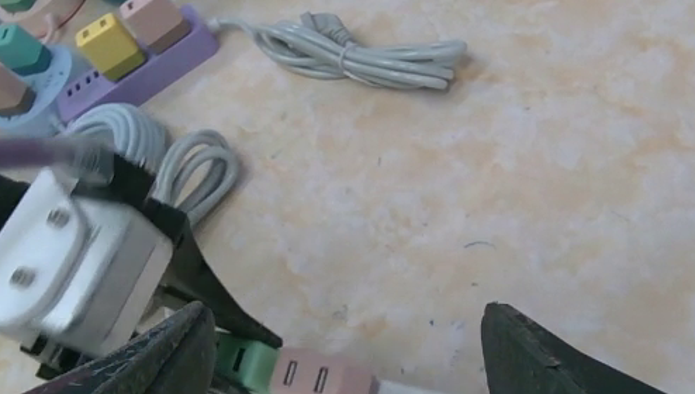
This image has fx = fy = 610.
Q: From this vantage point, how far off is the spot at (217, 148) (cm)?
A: About 50 centimeters
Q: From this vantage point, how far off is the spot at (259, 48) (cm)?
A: About 54 centimeters
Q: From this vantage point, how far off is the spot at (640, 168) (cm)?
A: About 37 centimeters
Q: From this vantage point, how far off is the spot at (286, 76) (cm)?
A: About 54 centimeters
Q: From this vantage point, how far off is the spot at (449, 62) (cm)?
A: About 45 centimeters
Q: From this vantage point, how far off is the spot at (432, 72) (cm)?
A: About 44 centimeters
